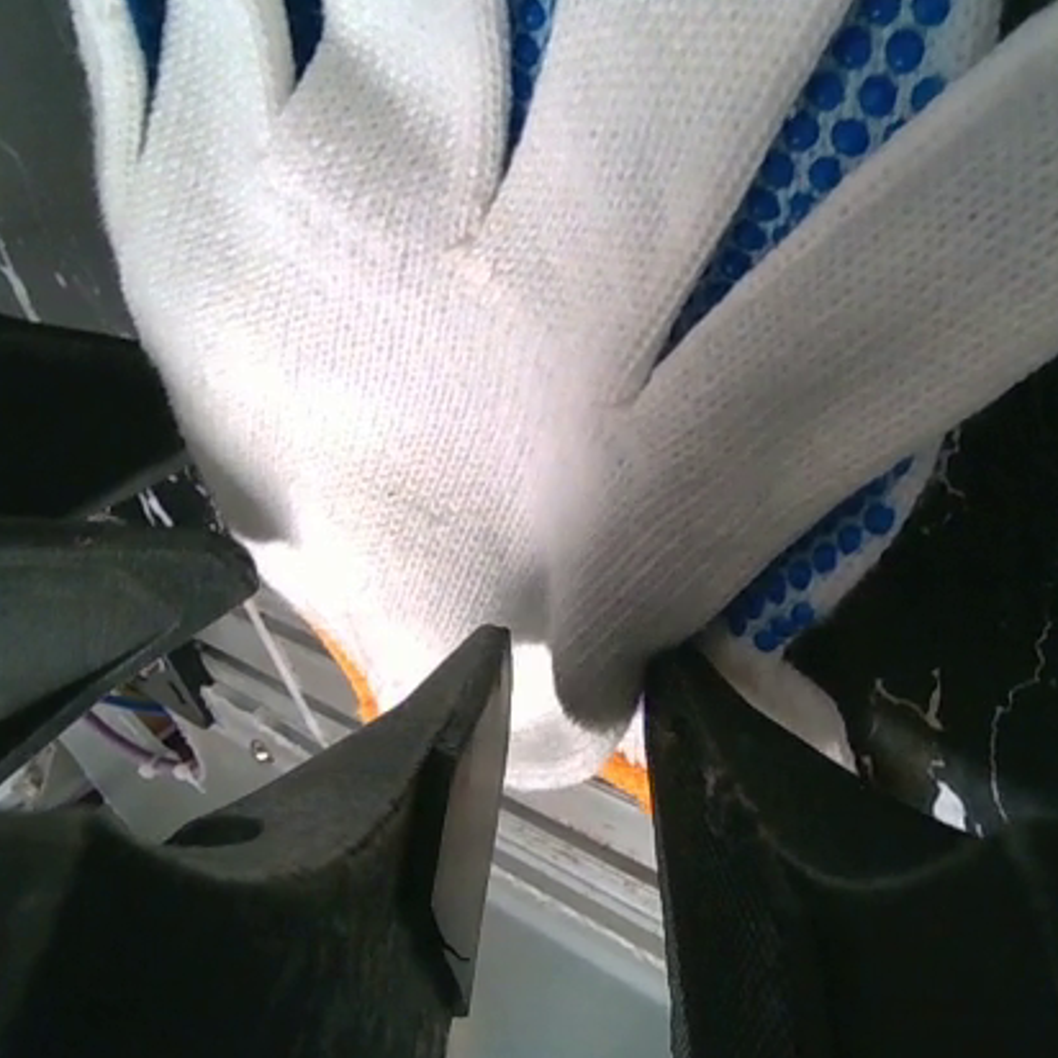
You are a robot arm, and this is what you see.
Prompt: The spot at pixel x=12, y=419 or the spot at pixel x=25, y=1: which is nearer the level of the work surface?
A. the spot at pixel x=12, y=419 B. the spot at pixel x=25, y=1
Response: B

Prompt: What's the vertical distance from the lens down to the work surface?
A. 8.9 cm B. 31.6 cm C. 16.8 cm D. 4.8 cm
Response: A

